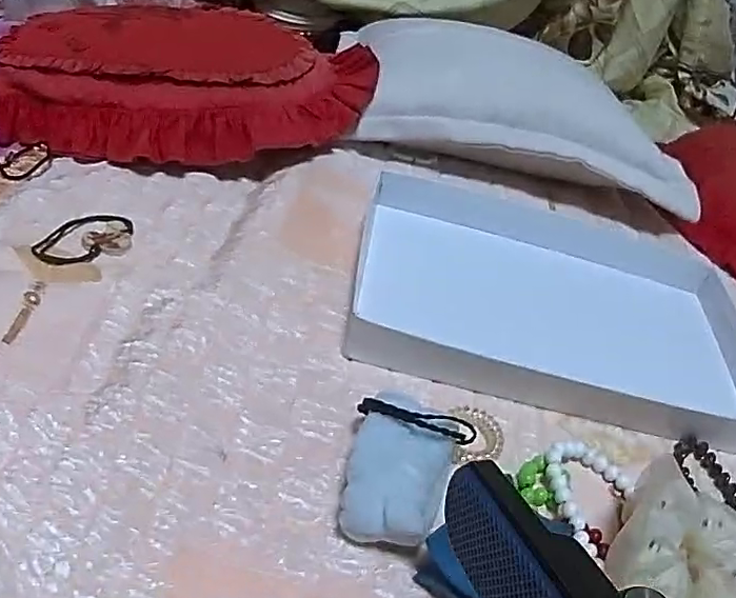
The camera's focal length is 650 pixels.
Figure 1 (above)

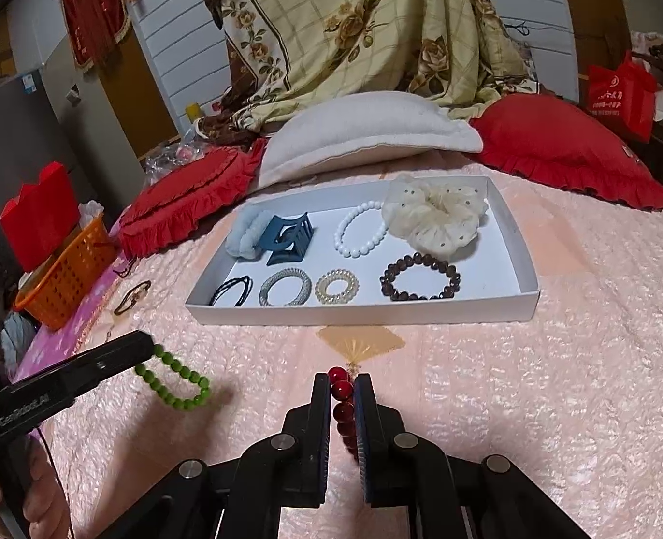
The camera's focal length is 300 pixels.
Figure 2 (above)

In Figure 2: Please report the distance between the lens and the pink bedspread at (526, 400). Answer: 15.7 cm
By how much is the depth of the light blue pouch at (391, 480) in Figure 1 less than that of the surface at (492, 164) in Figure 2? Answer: 10.3 cm
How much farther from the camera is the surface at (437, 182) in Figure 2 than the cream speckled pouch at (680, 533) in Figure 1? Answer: 6.5 cm
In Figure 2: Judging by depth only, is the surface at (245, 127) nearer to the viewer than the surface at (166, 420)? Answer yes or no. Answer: No
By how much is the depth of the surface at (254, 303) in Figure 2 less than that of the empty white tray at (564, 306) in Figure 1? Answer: 19.1 cm
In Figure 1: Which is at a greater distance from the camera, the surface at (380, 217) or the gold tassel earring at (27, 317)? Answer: The surface at (380, 217)
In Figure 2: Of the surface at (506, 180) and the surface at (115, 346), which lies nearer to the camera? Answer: The surface at (115, 346)
